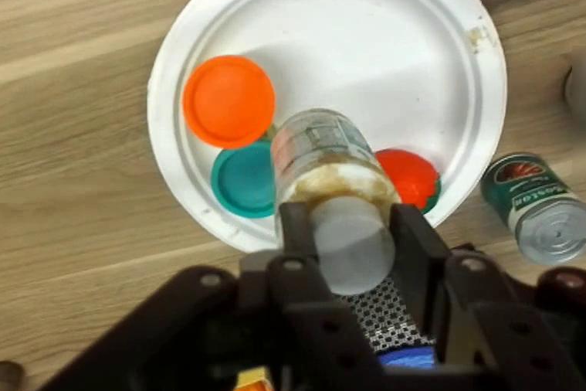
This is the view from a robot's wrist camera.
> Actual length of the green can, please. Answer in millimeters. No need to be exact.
Approximately 76 mm
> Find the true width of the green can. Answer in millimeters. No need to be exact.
Approximately 45 mm
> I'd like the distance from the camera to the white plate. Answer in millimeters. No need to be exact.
Approximately 345 mm
